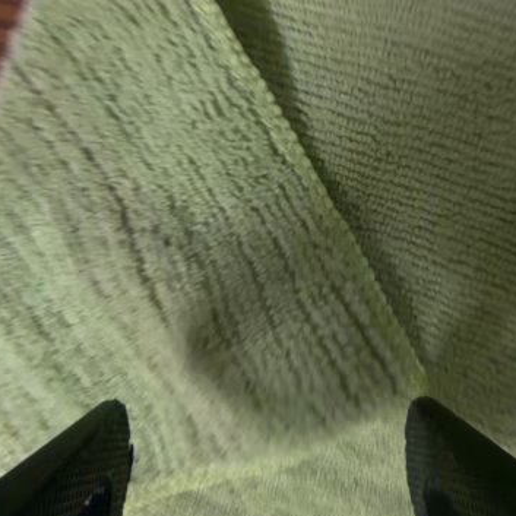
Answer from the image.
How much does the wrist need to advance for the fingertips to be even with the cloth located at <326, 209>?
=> The cloth located at <326, 209> is 2.7 centimeters ahead.
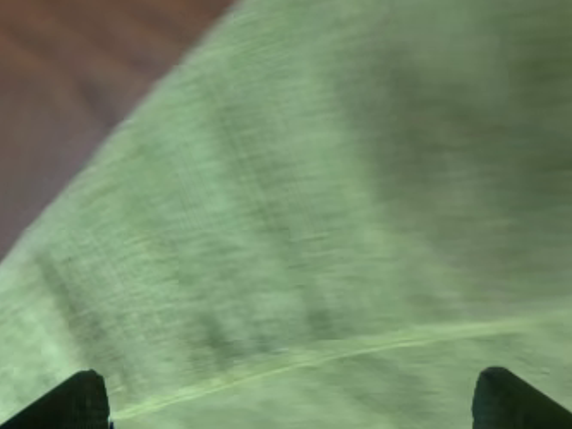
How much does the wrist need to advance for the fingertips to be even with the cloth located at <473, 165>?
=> The cloth located at <473, 165> is 6.9 centimeters ahead.
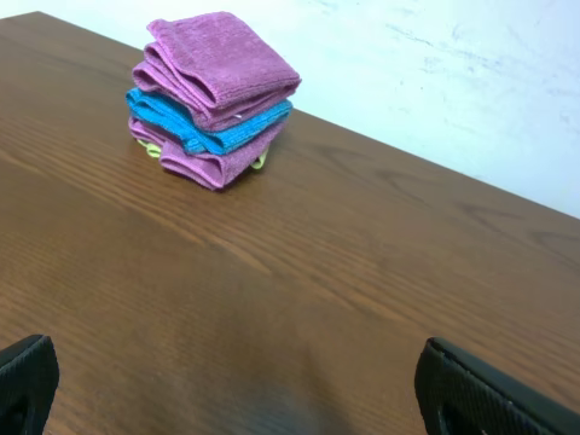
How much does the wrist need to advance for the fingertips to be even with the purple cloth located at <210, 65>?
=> The purple cloth located at <210, 65> is 30.4 centimeters ahead.
